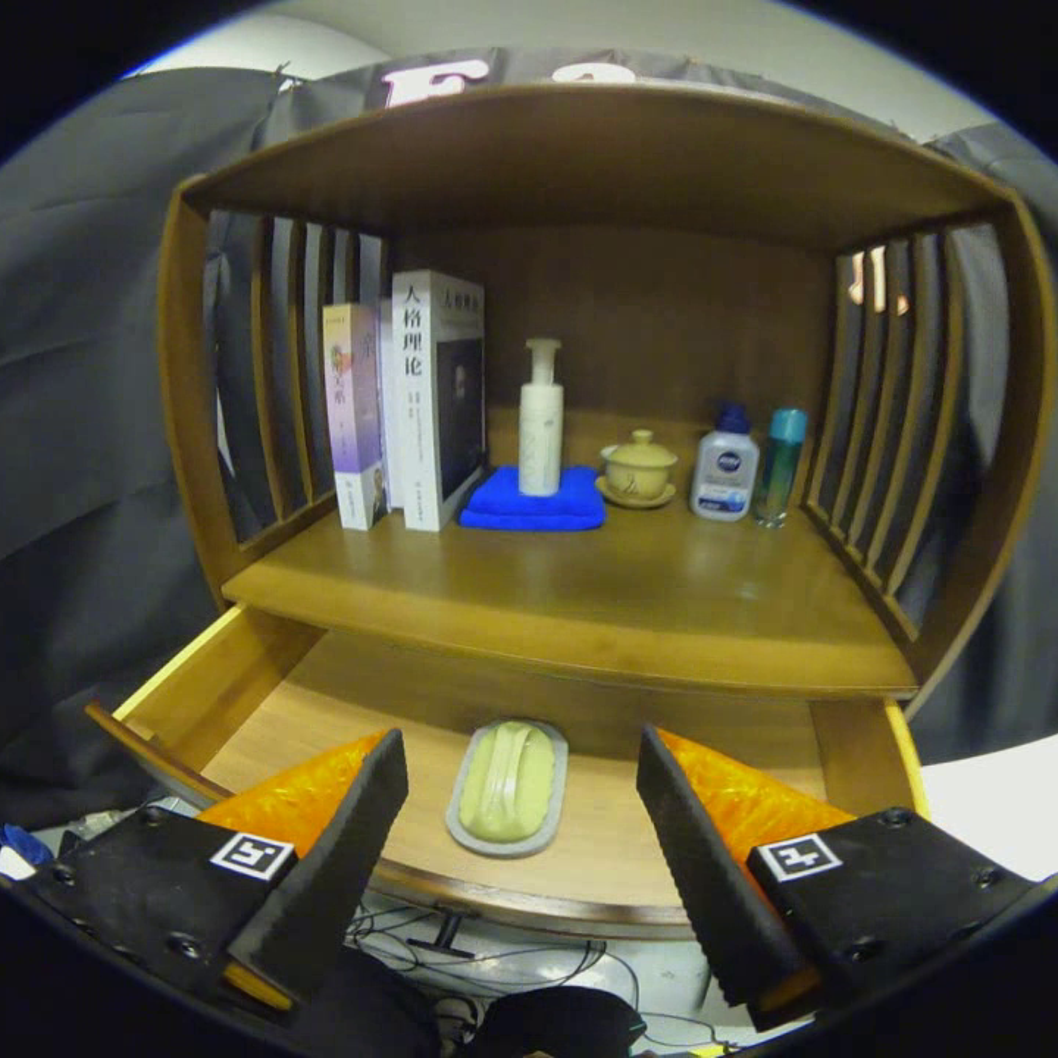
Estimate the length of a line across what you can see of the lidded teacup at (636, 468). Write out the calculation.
Actual size ≈ 7.4 cm
Endpoints: (603, 466), (675, 472)
Size in the image = √((675 - 603)² + (472 - 466)²) = 72 px
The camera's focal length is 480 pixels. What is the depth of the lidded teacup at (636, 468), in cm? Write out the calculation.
Depth = focal length · actual size / size in the image = 480 · 7.4 / 72 = 49.3 cm
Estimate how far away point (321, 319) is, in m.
0.40
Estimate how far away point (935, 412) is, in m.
0.23
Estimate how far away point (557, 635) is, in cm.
30.5
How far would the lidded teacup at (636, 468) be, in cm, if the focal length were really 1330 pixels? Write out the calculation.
Depth = focal length · actual size / size in the image = 1330 · 7.4 / 72 = 136.7 cm
